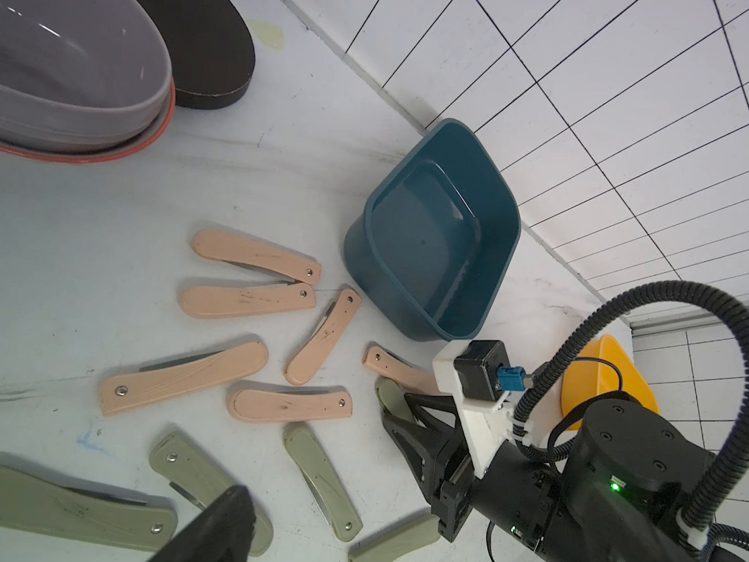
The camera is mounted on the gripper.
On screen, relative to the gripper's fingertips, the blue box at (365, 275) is higher.
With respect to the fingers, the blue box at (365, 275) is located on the left.
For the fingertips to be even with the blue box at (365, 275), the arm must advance 231 mm.
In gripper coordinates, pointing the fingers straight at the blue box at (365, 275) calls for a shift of 40 mm left and 30 mm down.
